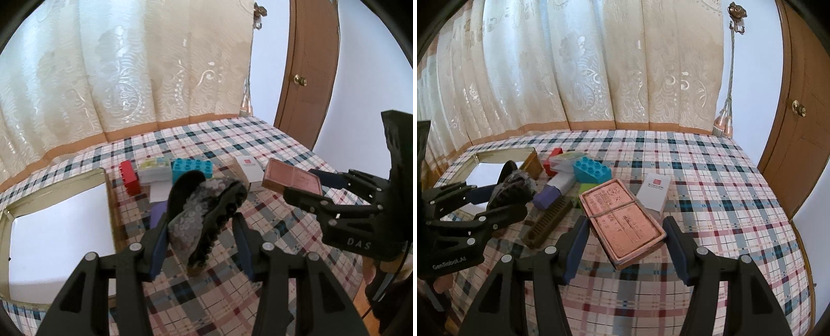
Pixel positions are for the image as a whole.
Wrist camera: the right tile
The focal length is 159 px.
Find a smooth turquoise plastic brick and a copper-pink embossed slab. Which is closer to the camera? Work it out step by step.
Smooth turquoise plastic brick: at (592, 170), depth ≈ 24.9 cm
Copper-pink embossed slab: at (624, 220), depth ≈ 11.4 cm
Compare the depths: 11.4 < 24.9
Answer: copper-pink embossed slab
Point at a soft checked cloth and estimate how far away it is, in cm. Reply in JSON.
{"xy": [714, 180], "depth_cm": 28.3}
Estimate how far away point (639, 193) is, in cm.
23.1
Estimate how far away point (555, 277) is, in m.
0.06
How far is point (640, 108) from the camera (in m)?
0.41
